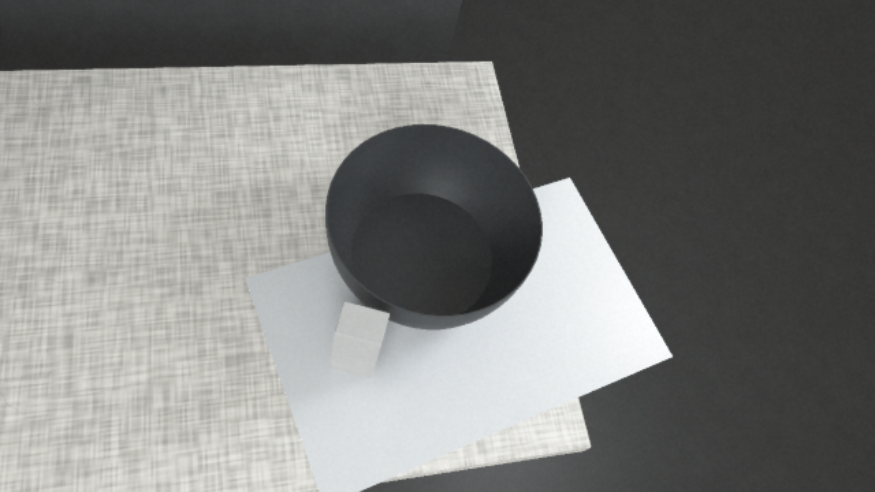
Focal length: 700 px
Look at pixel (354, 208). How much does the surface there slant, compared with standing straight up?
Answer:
Roughly 30°.
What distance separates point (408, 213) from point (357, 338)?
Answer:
Roughly 24.2 centimeters.
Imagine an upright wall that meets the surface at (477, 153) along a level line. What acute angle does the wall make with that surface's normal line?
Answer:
Roughly 84°.
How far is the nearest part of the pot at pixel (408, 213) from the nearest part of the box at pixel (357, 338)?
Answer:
Roughly 1.2 centimeters.
